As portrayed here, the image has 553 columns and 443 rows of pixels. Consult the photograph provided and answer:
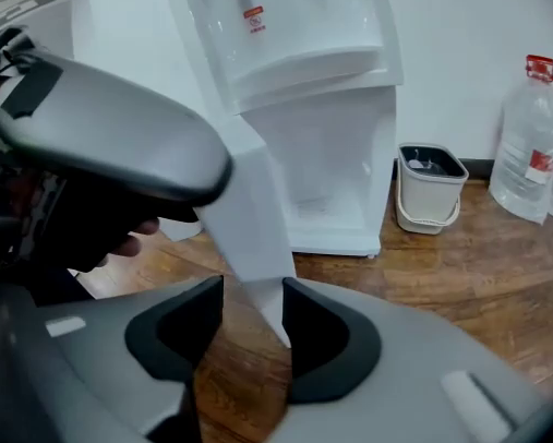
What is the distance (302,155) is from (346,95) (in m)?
0.119

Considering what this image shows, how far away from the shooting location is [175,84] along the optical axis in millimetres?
357

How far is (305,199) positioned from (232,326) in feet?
1.129

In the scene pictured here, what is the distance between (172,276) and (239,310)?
0.274 metres

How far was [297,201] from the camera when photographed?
1.280 feet

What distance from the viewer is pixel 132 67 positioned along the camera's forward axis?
0.313 metres

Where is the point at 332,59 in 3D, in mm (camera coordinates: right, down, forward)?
(76, -194, 142)

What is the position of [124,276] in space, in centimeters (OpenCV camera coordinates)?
(-60.3, 24.9, 50.1)

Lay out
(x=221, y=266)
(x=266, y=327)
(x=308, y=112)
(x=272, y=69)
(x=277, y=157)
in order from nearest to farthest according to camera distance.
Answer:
(x=272, y=69) < (x=308, y=112) < (x=277, y=157) < (x=266, y=327) < (x=221, y=266)

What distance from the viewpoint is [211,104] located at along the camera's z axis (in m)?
0.416

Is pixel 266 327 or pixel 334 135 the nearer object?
pixel 334 135

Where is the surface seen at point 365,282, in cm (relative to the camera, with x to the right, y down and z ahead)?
(20.7, 14.3, 36.0)

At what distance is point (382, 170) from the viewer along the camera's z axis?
0.279 meters

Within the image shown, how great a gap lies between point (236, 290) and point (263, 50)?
0.515 meters

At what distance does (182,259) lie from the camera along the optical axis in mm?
529

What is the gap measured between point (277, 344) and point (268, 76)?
46.9cm

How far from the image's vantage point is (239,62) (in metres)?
0.187

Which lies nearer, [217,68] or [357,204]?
[217,68]

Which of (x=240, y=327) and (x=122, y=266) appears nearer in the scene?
(x=240, y=327)

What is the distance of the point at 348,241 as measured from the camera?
0.397 meters

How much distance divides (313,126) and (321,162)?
0.232 feet

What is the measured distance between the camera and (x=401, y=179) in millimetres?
380

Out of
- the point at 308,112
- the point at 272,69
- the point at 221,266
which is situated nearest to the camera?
the point at 272,69
